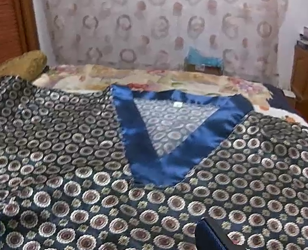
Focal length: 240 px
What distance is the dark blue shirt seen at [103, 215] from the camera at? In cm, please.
Approximately 19.3 cm.

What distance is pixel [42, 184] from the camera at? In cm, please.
Approximately 20.3 cm.

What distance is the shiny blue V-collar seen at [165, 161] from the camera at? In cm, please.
Approximately 26.4 cm.

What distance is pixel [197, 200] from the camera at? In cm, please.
Approximately 21.5 cm.

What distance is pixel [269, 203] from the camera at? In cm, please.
Approximately 21.0 cm.

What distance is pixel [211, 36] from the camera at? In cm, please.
Approximately 198.2 cm.

